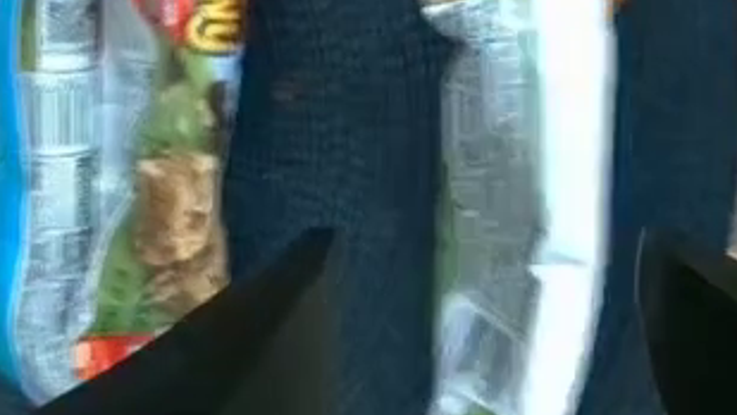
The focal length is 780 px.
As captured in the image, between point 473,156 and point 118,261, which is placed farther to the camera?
point 118,261

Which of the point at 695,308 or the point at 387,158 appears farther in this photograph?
the point at 387,158

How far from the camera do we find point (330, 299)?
0.319 feet

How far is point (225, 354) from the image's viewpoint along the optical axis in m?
0.071

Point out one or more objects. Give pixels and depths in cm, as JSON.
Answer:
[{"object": "slim oblong bar", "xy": [511, 218], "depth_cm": 15.4}]

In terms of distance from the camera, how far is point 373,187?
185 mm

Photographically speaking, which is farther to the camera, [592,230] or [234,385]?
[592,230]

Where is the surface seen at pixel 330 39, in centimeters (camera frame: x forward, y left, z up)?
(17.7, 0.9, 3.9)

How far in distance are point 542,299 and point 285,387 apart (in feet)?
0.285

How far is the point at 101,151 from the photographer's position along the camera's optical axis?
190 mm

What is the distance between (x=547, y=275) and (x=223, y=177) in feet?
0.287

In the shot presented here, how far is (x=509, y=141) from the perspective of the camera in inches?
5.86

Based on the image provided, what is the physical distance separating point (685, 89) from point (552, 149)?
1.30 inches

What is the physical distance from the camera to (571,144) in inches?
5.76

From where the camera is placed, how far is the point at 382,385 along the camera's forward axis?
0.656 feet

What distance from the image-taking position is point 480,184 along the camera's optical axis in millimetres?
156

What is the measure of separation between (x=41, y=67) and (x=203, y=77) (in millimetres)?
44

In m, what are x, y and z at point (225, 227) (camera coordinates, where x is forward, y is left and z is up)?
(0.202, 0.036, -0.005)
